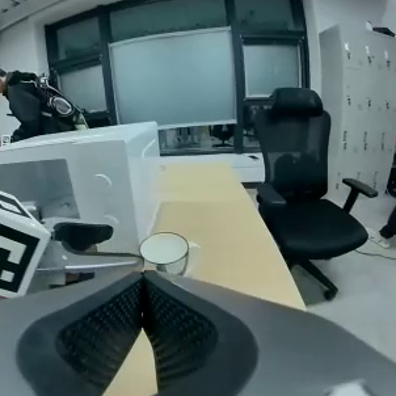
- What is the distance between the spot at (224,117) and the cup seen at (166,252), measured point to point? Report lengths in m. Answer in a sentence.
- The actual distance between the spot at (224,117) and the cup seen at (166,252) is close to 2.245 metres.
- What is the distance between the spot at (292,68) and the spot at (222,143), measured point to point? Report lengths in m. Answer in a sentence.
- The actual distance between the spot at (292,68) and the spot at (222,143) is close to 1.204 metres.
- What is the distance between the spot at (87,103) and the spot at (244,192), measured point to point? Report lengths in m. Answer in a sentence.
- The actual distance between the spot at (87,103) and the spot at (244,192) is close to 2.409 metres.
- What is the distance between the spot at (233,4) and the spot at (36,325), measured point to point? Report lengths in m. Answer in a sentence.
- The actual distance between the spot at (233,4) and the spot at (36,325) is close to 2.733 metres.
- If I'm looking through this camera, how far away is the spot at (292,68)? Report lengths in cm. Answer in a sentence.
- From the viewpoint of this photo, the spot at (292,68) is 197.4 centimetres away.
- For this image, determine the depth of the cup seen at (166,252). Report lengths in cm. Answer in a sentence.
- Seen from the camera, the cup seen at (166,252) lies at a depth of 29.3 centimetres.
